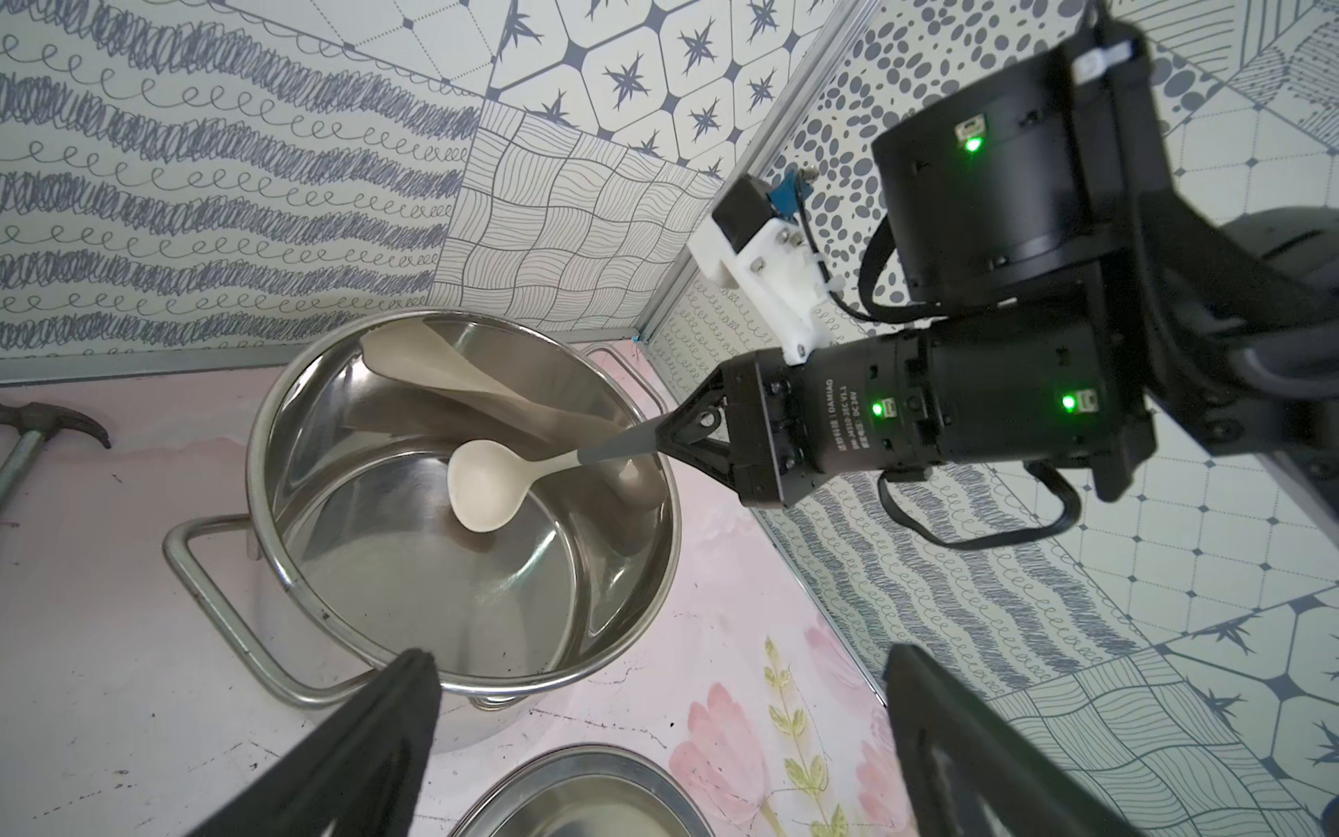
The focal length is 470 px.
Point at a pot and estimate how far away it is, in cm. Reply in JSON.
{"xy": [527, 602], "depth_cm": 42.6}
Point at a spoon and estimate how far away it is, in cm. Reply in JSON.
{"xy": [490, 478], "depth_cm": 43.1}
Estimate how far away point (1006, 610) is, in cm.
55.7
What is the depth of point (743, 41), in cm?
52.7
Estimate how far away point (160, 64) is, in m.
0.284
